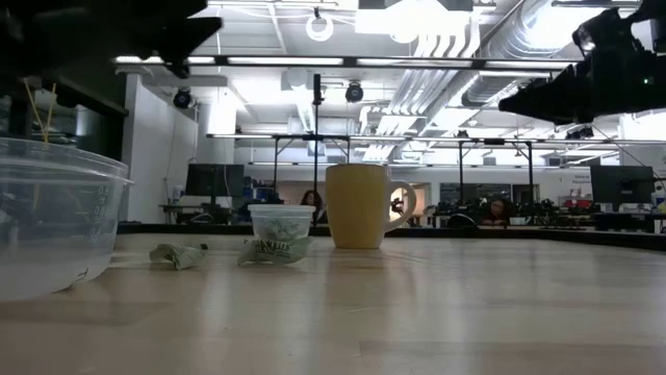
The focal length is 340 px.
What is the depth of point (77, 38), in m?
0.37
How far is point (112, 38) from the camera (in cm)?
36.2
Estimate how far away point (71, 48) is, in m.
0.38
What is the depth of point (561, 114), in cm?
38.4
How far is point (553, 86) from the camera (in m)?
0.39
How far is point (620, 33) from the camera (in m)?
0.36
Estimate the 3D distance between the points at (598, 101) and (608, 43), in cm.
9.5
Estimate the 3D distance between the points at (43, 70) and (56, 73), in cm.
1.8
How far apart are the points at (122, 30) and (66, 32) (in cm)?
6.0
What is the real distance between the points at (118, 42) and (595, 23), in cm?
51.8
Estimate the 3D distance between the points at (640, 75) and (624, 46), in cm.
3.5
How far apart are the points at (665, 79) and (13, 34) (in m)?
0.70
